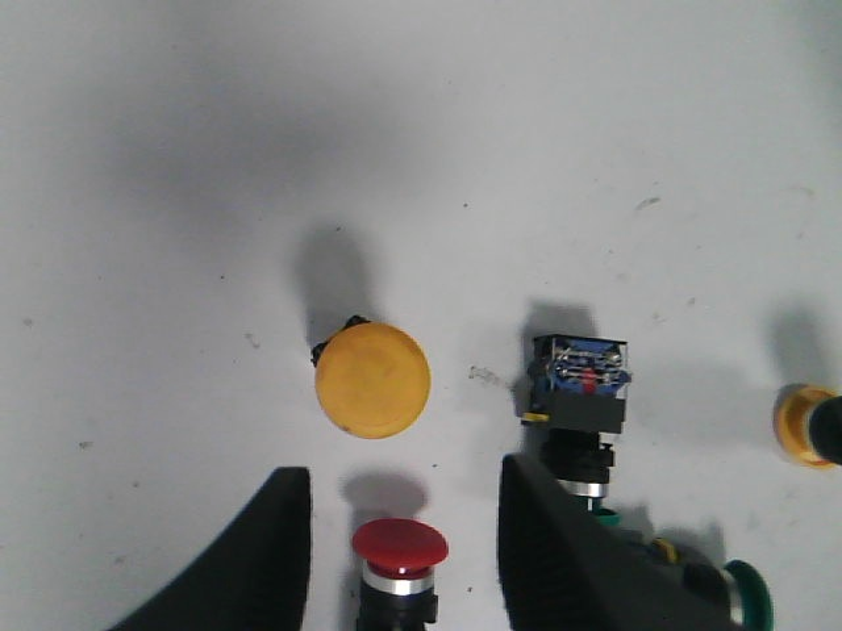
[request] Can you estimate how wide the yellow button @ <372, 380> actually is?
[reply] Approx. 0.040 metres
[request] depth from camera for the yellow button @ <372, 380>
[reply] Approx. 0.212 metres
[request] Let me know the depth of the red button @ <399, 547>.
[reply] Approx. 0.257 metres
